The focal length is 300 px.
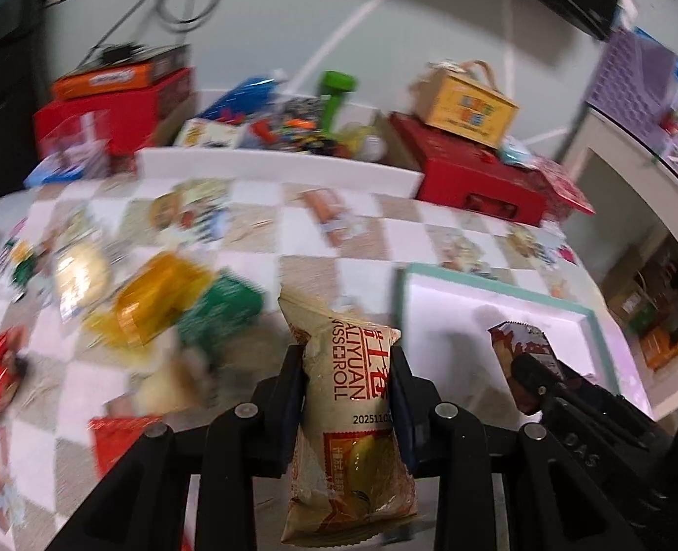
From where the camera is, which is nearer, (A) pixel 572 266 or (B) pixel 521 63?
(A) pixel 572 266

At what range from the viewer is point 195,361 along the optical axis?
0.188 meters

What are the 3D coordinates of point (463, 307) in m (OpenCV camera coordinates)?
(0.134, 0.034, 0.307)

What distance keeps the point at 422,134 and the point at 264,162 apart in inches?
13.69

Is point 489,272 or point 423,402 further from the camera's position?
point 489,272

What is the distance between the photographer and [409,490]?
84 millimetres

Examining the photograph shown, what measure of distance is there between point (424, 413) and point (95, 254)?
11.05 inches

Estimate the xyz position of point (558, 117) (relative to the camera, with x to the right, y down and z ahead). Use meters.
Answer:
(0.642, -0.467, 0.624)

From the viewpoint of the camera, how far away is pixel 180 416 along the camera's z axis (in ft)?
0.586

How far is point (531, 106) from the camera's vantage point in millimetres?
608

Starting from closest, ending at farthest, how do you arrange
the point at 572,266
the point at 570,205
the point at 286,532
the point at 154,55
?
the point at 286,532 → the point at 154,55 → the point at 572,266 → the point at 570,205

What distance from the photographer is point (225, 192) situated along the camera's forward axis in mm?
330

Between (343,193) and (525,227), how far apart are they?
0.350 metres

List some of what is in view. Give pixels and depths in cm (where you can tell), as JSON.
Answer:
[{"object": "green packet", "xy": [221, 308], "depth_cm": 22.1}, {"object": "white cabinet", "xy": [639, 175]}, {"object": "beige swiss roll packet", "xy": [351, 402], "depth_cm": 9.2}, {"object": "yellow packet", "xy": [157, 301], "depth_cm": 20.3}, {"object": "yellow carry box", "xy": [467, 109], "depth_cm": 53.7}]

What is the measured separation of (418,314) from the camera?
289 mm

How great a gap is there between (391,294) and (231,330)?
162mm

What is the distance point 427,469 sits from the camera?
65 millimetres

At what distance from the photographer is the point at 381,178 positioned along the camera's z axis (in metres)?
0.415
